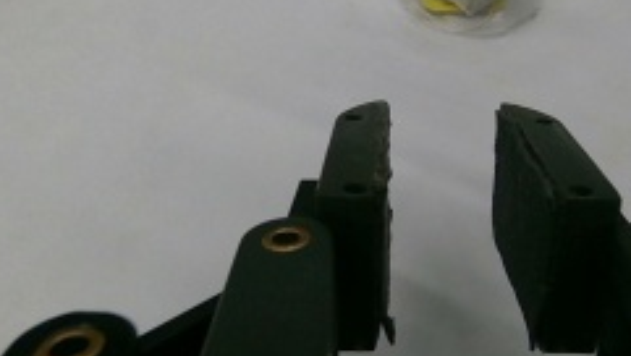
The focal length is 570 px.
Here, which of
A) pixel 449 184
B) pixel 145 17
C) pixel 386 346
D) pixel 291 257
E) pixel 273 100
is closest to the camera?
pixel 291 257

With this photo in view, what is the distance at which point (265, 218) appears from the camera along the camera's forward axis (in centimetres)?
14.1

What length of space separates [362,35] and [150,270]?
3.62 inches

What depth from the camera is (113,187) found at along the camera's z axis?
0.496 feet

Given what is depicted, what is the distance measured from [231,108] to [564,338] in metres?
0.11

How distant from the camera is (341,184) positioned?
76mm

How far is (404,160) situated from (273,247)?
3.22 inches

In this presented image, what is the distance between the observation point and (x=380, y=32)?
0.18 m

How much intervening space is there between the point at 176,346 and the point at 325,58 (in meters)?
0.12

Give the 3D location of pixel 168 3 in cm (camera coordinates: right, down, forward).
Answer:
(-4.8, -5.8, 19.4)

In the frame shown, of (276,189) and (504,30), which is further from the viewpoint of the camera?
(504,30)

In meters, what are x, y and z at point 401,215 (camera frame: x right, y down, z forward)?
(0.021, 0.009, 0.137)

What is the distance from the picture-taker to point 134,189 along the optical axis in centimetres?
15.0

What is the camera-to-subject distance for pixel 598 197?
66 mm

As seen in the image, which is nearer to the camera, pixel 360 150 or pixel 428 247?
pixel 360 150

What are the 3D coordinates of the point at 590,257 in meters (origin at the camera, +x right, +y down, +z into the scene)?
(0.035, 0.010, 0.069)

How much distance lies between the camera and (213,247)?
138 mm

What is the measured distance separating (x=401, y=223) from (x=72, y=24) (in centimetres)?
12.8

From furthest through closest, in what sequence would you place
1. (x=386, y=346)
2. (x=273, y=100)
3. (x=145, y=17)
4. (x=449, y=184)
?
(x=145, y=17)
(x=273, y=100)
(x=449, y=184)
(x=386, y=346)

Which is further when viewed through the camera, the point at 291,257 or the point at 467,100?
the point at 467,100

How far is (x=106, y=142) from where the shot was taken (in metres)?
0.16

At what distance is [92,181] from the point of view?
0.15m
